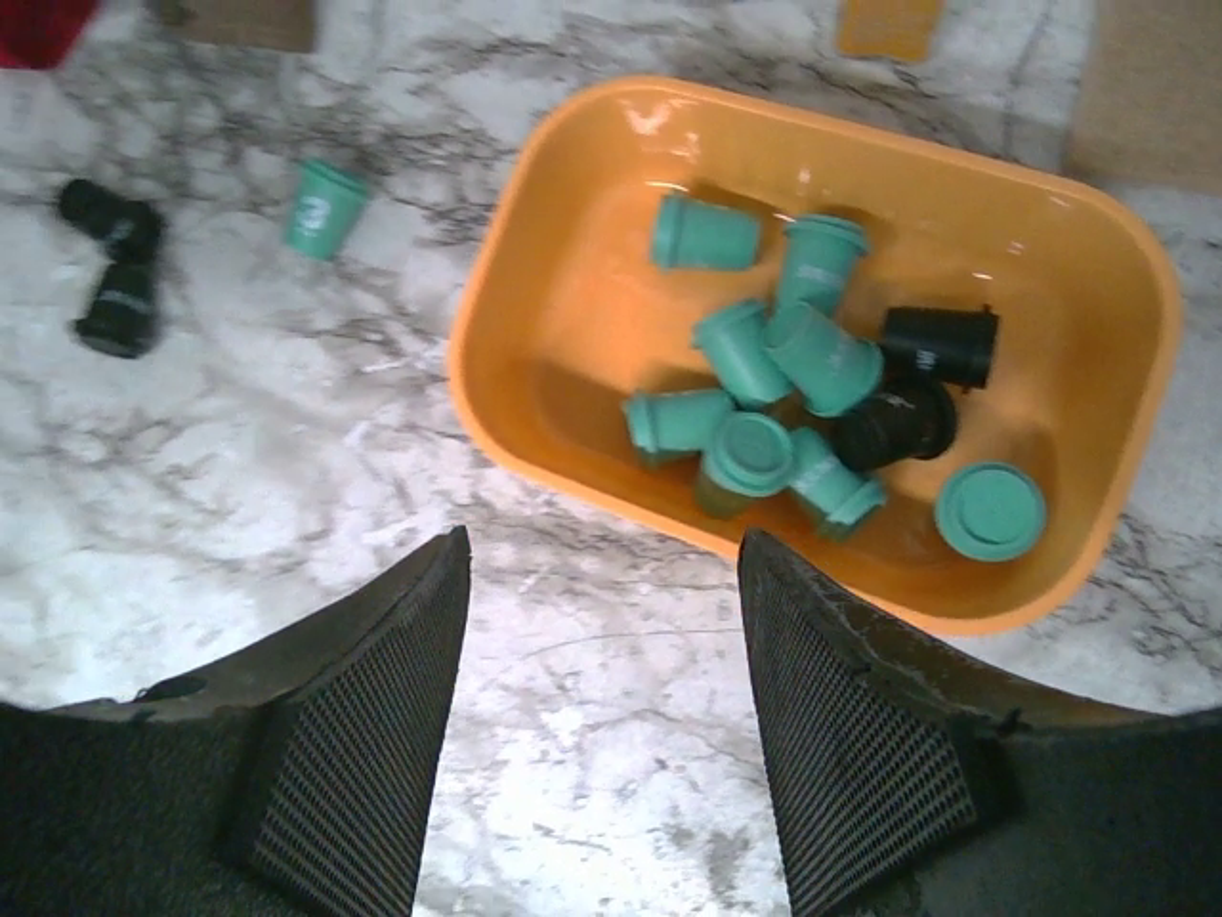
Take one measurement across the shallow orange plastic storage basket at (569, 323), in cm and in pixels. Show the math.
Actual span: about 24.3 cm
Edges: (494, 221), (1138, 455)
Span in the image = sqrt((1138 - 494)^2 + (455 - 221)^2) = 685 px
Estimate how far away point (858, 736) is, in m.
0.076
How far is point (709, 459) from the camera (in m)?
0.288
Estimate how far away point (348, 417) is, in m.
0.373
